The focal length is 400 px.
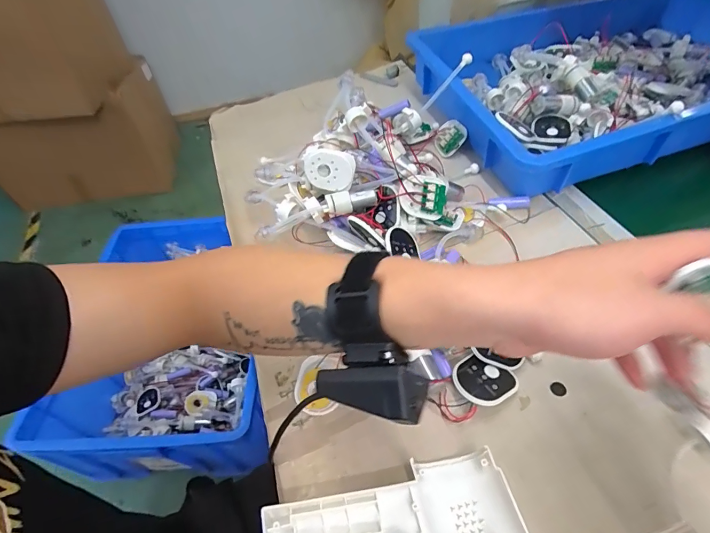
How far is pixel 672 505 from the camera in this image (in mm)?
297

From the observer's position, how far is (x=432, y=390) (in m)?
0.35

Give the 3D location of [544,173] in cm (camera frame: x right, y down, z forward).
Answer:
(23.2, -11.3, 48.8)

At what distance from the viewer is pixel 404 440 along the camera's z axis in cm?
34.8

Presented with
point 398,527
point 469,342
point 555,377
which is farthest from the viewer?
point 555,377

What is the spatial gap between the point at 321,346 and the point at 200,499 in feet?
0.94

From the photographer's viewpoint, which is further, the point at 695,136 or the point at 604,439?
the point at 695,136

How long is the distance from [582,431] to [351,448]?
7.79 inches

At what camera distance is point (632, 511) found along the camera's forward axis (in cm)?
29.9

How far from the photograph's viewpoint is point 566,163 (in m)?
0.47

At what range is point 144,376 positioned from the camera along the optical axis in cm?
89.0

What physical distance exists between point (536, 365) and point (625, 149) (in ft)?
1.05

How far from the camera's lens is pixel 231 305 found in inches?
10.90

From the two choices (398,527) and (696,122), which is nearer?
(398,527)

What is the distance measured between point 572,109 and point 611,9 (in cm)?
39.4

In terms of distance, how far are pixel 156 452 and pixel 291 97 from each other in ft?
2.28

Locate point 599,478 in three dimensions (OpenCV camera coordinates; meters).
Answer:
(0.194, 0.169, 0.316)

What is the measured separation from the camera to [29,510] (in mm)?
206

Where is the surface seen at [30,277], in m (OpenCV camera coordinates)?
(-0.188, 0.007, 0.230)

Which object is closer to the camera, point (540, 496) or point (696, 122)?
point (540, 496)

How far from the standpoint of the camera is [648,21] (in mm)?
821

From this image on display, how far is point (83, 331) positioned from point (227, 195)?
47.4cm

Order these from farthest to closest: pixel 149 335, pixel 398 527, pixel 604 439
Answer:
pixel 604 439 > pixel 398 527 > pixel 149 335
